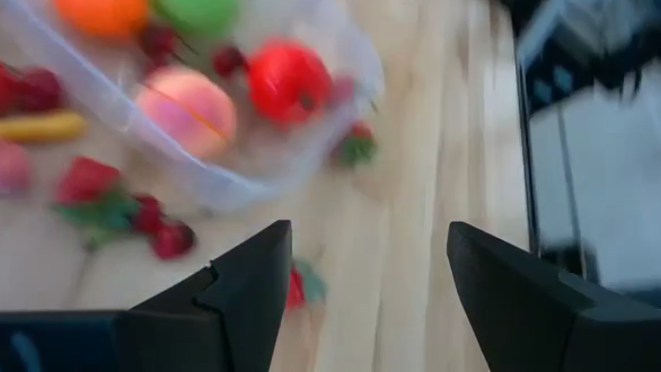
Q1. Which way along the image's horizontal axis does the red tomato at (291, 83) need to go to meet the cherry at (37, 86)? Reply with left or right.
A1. left

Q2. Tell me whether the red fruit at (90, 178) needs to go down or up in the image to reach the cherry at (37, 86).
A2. up

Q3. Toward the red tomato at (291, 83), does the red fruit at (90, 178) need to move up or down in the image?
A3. up

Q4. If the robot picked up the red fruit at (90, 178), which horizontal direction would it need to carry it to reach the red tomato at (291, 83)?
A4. right

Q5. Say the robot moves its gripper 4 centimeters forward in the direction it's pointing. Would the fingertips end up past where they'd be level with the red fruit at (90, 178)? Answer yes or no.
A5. no

